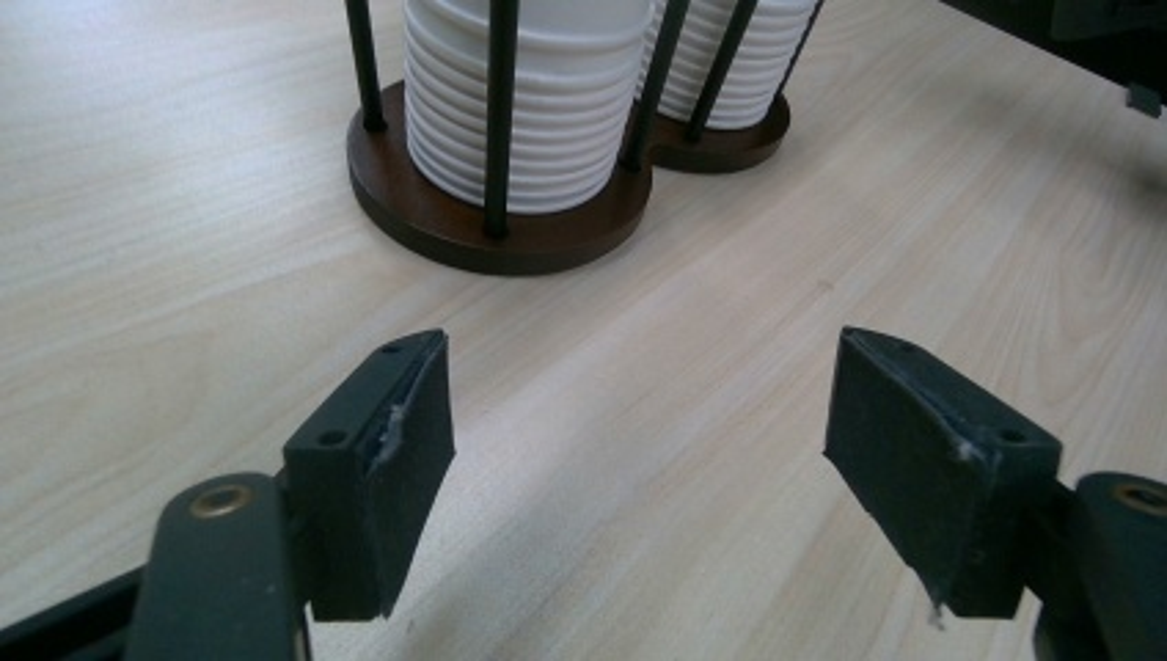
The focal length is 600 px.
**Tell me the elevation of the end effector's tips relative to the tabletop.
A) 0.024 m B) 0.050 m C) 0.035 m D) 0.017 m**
B)

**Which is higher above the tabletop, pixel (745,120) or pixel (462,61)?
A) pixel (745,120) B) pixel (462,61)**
B)

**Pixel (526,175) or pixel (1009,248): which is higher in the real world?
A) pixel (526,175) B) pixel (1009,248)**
A)

